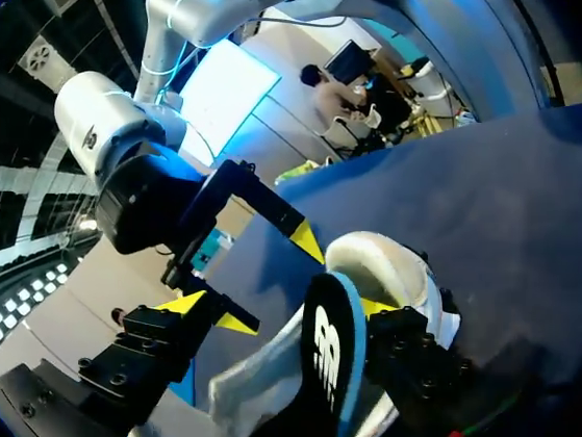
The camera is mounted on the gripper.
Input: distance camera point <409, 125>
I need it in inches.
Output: 71.5 inches.
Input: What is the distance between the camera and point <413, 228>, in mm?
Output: 225 millimetres.
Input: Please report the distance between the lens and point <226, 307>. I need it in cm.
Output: 17.9 centimetres.
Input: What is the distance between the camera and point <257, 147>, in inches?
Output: 79.4 inches.
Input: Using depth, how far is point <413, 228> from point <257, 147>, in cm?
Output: 197.4 centimetres.
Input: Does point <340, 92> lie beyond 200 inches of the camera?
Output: No.
